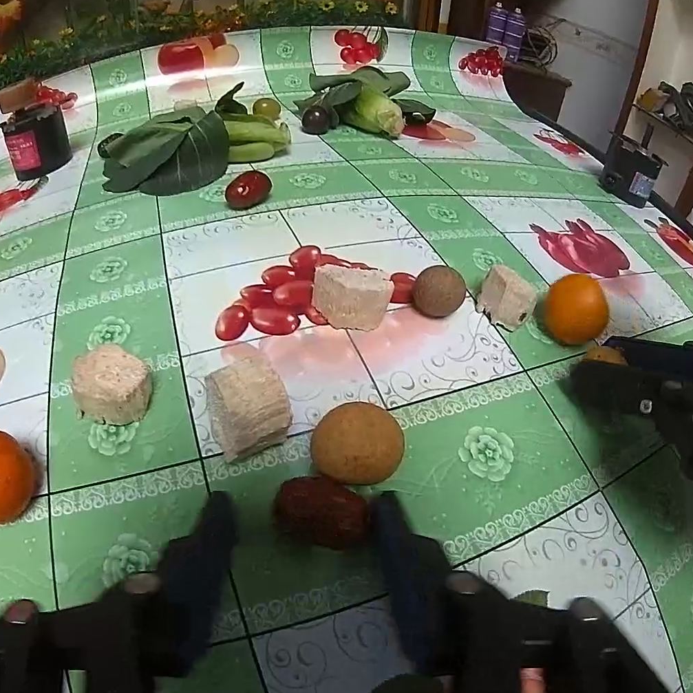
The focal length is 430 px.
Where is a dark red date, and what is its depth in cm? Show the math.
Location: (321, 511)
Opposite edges: (315, 545), (327, 477)
Span in pixels = √((327 − 315)² + (545 − 477)²) = 69 px
Actual span ≈ 2.0 cm
Distance from the camera = focal length × actual span ÷ span in pixels = 430 × 2.0 ÷ 69 = 12.5 cm
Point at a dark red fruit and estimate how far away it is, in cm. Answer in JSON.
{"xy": [248, 188], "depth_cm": 21.8}
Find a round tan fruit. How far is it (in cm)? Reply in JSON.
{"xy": [357, 441], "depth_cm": 11.9}
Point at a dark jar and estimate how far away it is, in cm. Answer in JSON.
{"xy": [34, 142], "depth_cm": 25.4}
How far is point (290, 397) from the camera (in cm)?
15.4
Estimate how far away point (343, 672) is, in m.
0.099
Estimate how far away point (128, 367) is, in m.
0.142
